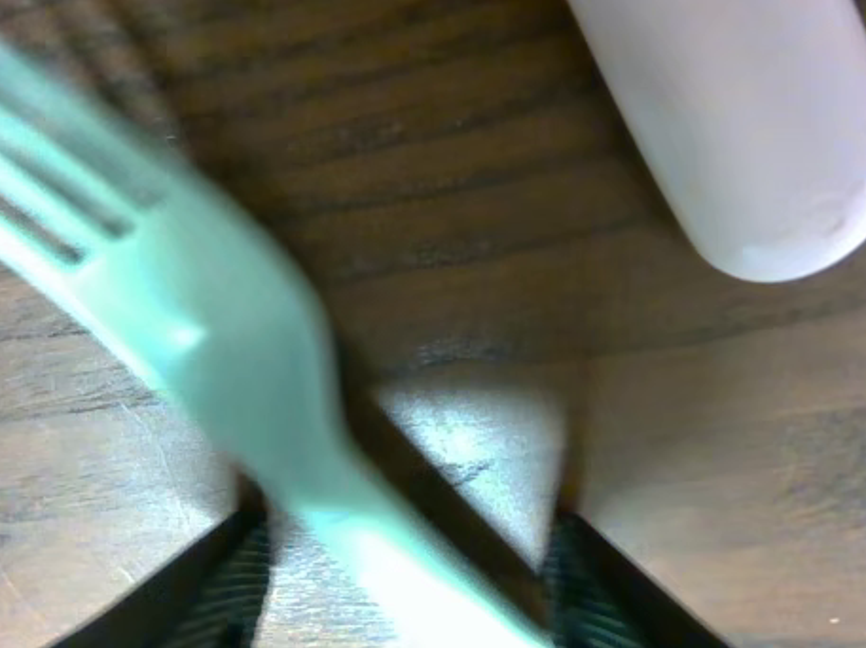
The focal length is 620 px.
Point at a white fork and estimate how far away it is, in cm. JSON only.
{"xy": [150, 254], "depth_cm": 6.8}
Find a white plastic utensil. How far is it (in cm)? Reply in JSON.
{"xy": [743, 74], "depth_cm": 5.9}
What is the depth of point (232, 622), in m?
0.080
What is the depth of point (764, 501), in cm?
9.0
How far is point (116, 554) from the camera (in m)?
0.098
